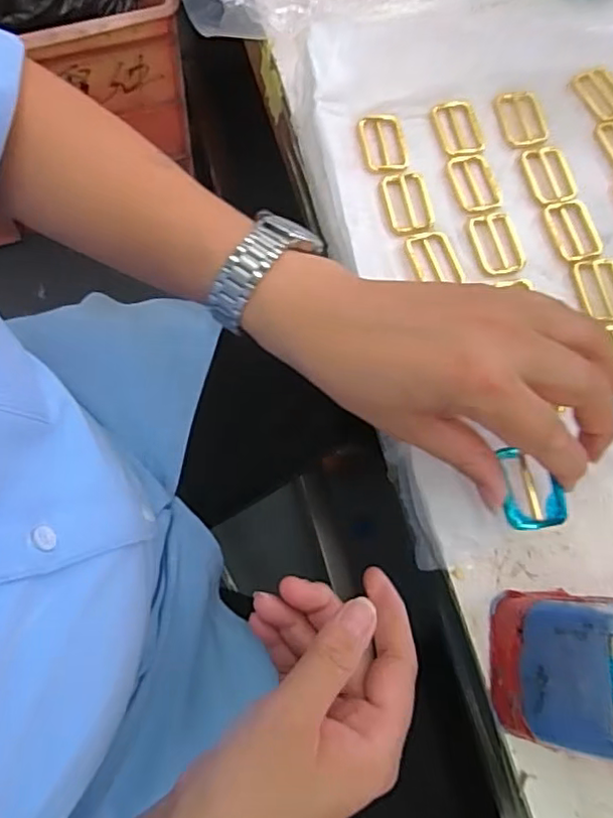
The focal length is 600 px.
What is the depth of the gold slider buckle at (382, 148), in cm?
41.9
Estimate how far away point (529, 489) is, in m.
0.32
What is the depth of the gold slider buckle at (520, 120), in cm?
42.8
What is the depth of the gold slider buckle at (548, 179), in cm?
41.7
